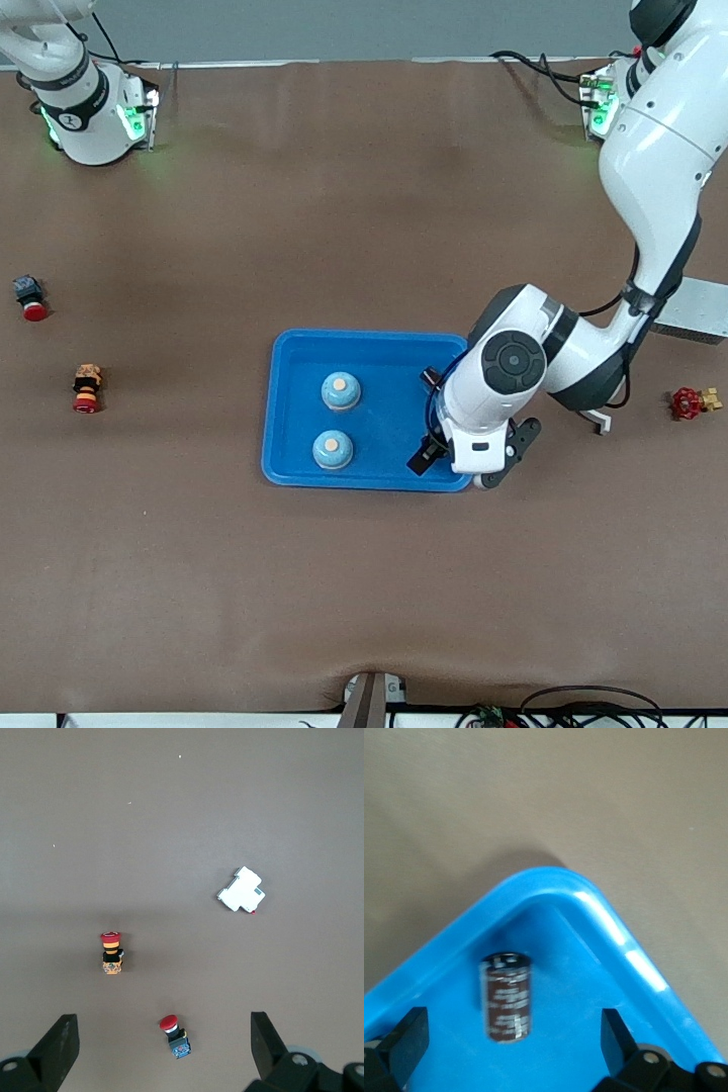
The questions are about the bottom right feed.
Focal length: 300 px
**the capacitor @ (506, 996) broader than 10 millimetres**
Yes.

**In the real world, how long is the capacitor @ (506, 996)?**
49 millimetres.

